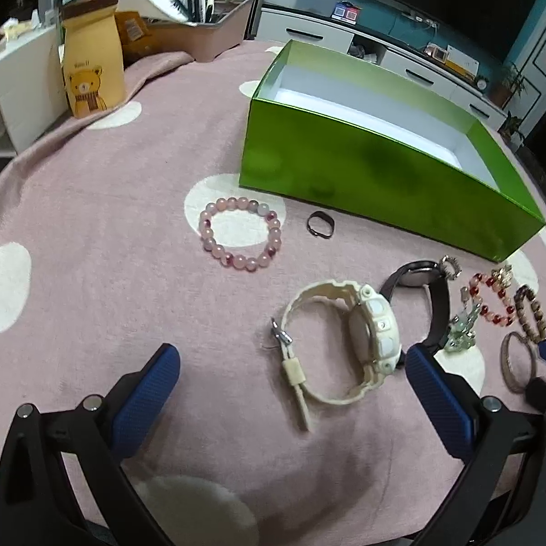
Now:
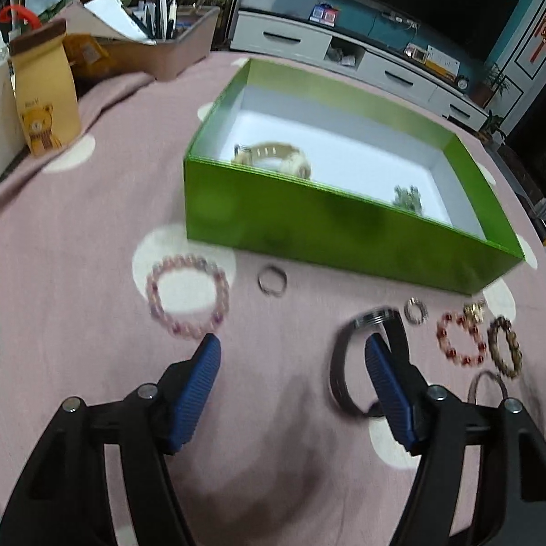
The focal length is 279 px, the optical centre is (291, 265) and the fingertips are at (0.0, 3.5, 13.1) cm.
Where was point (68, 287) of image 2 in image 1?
[115, 223]
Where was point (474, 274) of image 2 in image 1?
[499, 240]
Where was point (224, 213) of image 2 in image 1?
[274, 163]
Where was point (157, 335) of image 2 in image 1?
[209, 266]
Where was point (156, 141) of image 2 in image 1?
[202, 106]
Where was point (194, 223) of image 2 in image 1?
[246, 170]
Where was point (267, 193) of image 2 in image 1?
[322, 137]
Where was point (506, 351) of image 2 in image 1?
[531, 318]
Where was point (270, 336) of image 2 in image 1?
[320, 272]
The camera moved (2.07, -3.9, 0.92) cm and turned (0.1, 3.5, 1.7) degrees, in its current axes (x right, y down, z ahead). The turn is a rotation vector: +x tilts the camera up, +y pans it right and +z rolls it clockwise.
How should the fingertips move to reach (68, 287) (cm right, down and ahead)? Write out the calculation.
In image 1: (115, 223)
Lens distortion: too large to triangulate
Depth ≈ 14.0 cm
Right of the camera ≈ -14.8 cm
Down from the camera ≈ 1.4 cm
From the fingertips = (right, down, depth) - fingertips = (-14.8, 1.4, 14.0) - (0.0, 3.5, 13.1) = (-14.8, -2.1, 0.9) cm
Between the fingers? no
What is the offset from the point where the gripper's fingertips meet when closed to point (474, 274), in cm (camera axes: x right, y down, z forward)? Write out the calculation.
In image 1: (499, 240)
Lens distortion: too large to triangulate
Depth ≈ 20.3 cm
Right of the camera ≈ 15.8 cm
Down from the camera ≈ 0.7 cm
From the fingertips = (right, down, depth) - fingertips = (15.8, 0.7, 20.3) - (0.0, 3.5, 13.1) = (15.8, -2.8, 7.2) cm
Between the fingers? no
